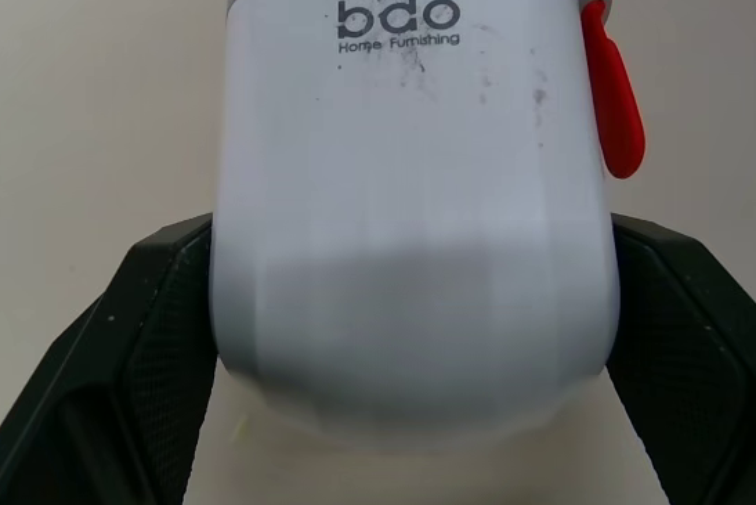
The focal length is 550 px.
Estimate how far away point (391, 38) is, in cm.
8.5
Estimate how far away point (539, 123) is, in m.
0.08
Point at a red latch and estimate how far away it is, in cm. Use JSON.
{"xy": [612, 101], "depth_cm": 10.2}
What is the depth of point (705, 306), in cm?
6.4
